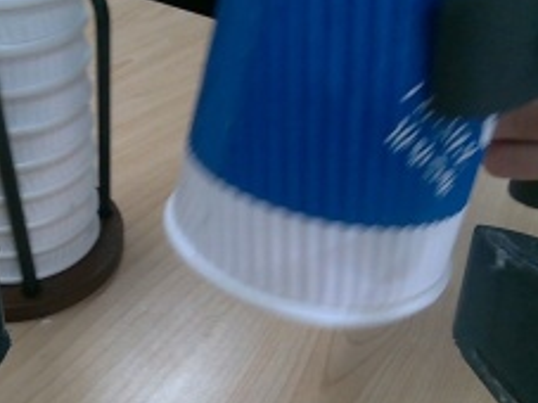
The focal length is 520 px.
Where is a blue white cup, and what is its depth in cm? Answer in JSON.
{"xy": [316, 207], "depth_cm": 10.3}
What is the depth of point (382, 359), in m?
0.23
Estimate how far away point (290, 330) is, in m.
0.24
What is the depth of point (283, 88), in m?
0.10
